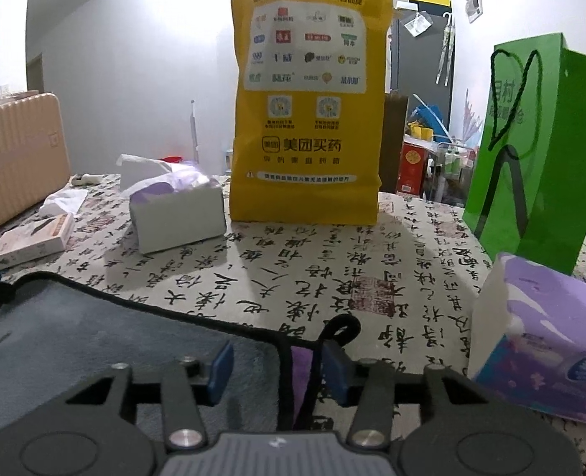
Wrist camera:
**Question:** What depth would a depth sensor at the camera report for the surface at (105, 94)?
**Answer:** I'd say 2.63 meters.

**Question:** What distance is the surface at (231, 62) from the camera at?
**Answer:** I'd estimate 2.56 meters.

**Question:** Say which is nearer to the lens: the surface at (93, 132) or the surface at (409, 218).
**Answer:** It looks like the surface at (409, 218) is nearer.

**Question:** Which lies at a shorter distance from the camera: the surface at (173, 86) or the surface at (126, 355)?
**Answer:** The surface at (126, 355) is in front.

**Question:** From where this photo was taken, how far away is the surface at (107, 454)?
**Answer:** The surface at (107, 454) sits about 0.04 meters away.

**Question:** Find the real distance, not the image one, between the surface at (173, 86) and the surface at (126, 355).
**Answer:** They're about 2.92 meters apart.

